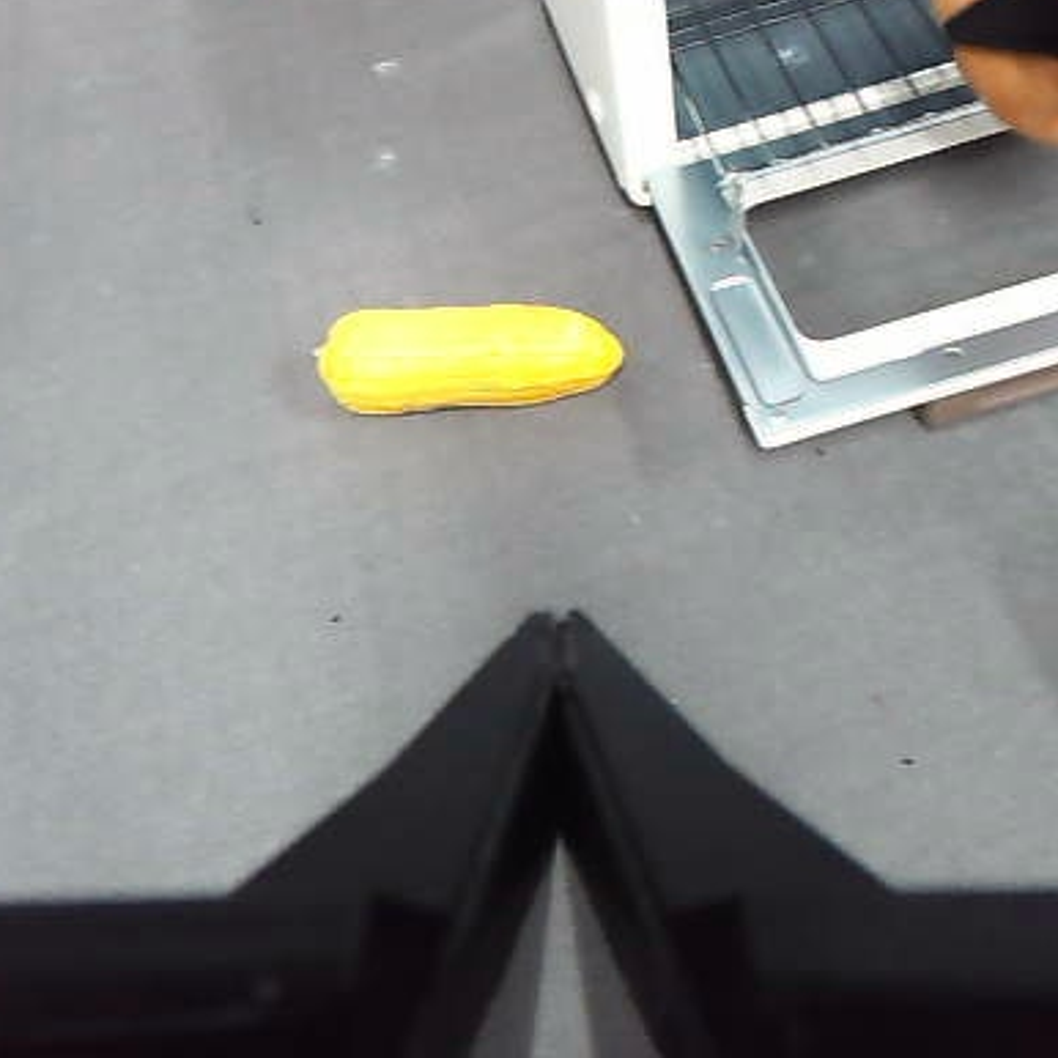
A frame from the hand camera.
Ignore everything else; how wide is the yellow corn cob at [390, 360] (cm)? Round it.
About 4 cm.
